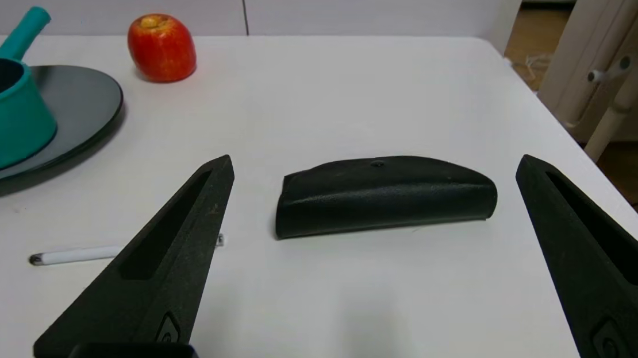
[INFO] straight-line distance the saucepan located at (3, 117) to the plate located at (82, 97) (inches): 4.3
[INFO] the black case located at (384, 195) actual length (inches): 6.8
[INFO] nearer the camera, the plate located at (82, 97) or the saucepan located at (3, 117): saucepan
